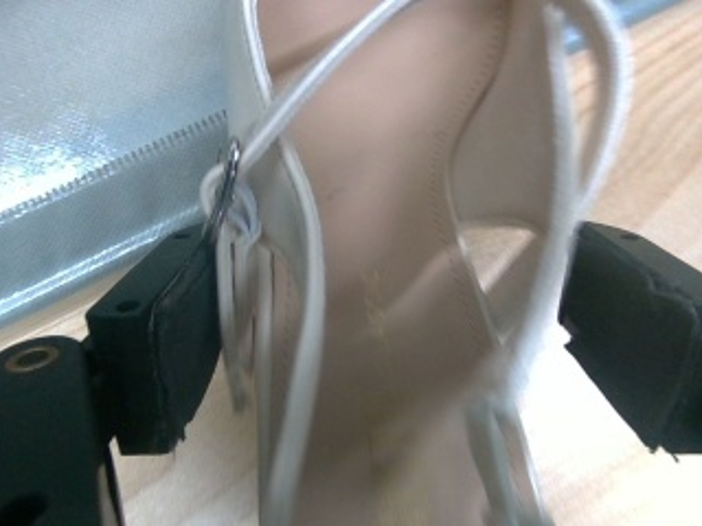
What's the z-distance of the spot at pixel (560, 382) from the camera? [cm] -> roughly 15.0 centimeters
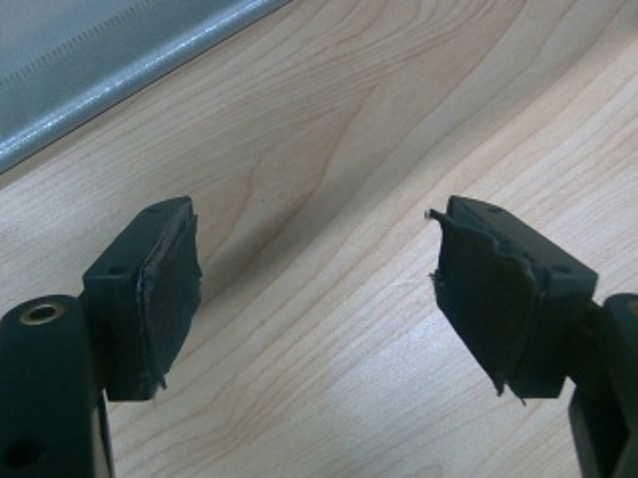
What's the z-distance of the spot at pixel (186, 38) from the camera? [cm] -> roughly 16.1 centimeters
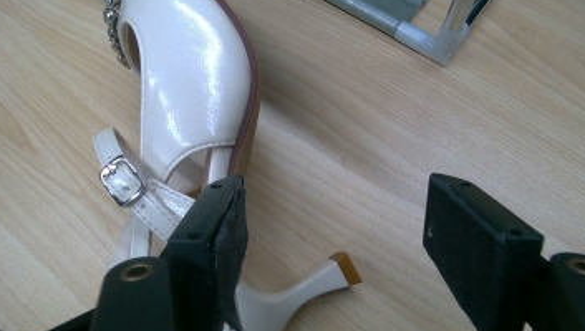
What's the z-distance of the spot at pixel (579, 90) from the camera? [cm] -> roughly 20.2 centimeters
